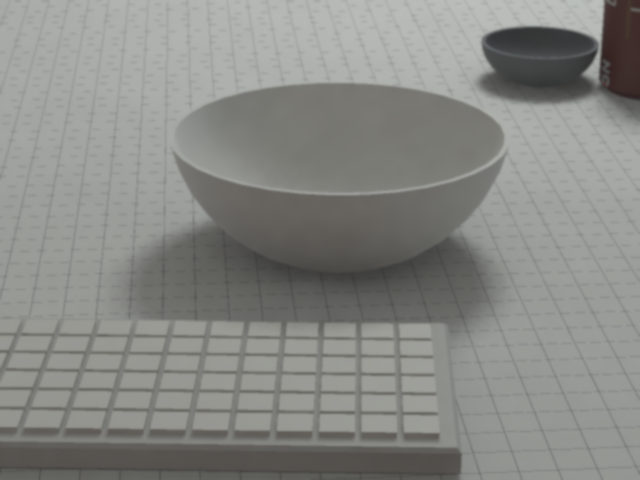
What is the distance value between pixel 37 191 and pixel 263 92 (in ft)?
0.525

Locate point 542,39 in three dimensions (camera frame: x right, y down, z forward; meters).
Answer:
(0.176, -0.158, 1.306)

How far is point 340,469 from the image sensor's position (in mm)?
737

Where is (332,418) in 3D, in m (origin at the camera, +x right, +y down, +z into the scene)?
(0.006, 0.081, 0.751)

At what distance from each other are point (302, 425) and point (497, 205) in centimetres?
33.2

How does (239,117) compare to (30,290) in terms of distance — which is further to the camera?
(239,117)

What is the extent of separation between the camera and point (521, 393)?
2.654 ft

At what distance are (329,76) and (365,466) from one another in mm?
594

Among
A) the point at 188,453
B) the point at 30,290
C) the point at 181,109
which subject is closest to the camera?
the point at 188,453

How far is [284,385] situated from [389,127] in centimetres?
29.9

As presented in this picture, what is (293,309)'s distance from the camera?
2.941 feet

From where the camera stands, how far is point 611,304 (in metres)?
0.903

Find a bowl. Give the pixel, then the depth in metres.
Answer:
(539, 47), 1.305 metres

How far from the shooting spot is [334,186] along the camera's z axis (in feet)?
3.384

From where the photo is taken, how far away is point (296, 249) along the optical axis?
35.43 inches

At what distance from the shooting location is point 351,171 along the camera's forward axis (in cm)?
103.6

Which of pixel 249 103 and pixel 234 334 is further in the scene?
pixel 249 103

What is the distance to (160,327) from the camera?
837 mm
